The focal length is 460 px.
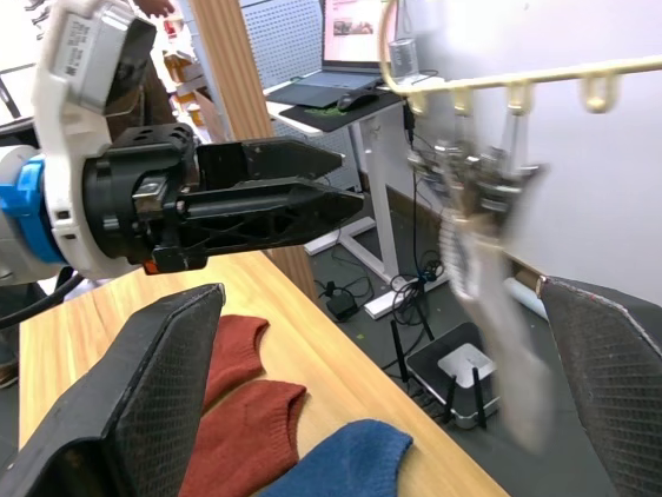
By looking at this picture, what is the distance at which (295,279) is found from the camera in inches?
21.62

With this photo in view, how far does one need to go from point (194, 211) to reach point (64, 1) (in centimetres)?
8.2

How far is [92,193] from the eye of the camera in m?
0.180

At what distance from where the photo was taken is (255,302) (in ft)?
1.586

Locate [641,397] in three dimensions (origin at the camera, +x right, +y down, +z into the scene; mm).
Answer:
(48, 23, 70)

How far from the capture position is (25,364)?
48.7 cm

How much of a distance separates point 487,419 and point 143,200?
111.1 cm

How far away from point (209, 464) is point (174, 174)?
0.243 meters

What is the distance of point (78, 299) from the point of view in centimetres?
57.3

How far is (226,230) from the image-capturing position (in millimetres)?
178

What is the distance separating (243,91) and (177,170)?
32.4 centimetres

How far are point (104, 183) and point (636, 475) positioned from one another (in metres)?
0.186

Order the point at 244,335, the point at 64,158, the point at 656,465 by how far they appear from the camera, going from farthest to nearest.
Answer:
the point at 244,335, the point at 64,158, the point at 656,465

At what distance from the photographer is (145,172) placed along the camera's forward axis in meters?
0.178

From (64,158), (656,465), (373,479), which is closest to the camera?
(656,465)

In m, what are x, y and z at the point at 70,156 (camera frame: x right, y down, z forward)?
(-0.099, -0.035, 0.175)

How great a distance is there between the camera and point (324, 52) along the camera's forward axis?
1.458 metres

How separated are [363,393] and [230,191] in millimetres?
240

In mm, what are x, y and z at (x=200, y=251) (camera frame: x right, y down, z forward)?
(-52, 2, 184)

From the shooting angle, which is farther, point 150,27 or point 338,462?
point 338,462

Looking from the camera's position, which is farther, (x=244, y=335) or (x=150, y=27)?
(x=244, y=335)

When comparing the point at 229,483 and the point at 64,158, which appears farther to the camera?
the point at 229,483

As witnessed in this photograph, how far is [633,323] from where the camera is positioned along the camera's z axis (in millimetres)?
72
